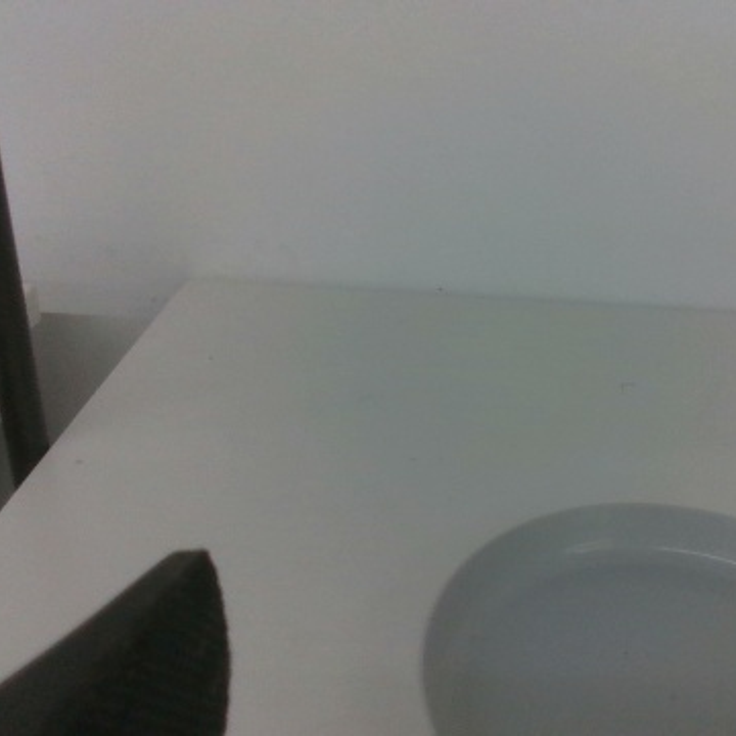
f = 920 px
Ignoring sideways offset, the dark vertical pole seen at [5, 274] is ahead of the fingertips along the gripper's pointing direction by 29.1 centimetres.
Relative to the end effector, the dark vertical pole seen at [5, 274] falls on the left.
